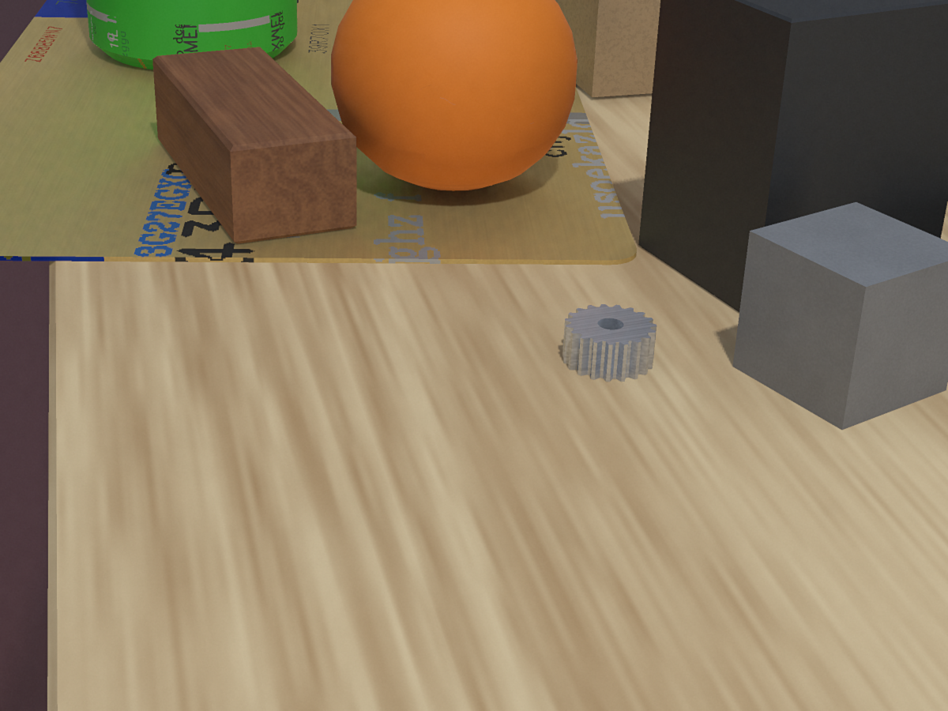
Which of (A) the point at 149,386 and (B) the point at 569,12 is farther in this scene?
(B) the point at 569,12

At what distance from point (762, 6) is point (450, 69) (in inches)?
4.07

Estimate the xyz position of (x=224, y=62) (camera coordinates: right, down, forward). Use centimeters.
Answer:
(-8.6, -10.1, 52.5)

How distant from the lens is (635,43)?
0.602 m

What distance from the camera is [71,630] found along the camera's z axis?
0.300 meters

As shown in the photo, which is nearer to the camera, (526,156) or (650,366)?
(650,366)

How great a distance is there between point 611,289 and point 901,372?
96mm

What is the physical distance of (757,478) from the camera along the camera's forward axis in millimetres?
359

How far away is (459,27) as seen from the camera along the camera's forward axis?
1.523 ft

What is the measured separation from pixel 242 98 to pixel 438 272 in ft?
0.306

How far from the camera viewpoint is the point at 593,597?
0.315m

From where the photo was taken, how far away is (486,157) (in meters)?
0.480

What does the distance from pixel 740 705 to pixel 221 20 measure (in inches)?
15.99

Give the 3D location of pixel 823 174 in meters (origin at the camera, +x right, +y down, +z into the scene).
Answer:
(0.097, -0.050, 0.422)

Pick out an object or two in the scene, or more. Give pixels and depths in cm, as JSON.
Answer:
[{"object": "gear", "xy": [609, 342], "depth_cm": 39.5}]

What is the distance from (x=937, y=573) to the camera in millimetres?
327

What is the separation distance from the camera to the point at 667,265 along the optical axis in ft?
1.533

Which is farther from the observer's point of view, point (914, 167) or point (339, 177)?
point (339, 177)
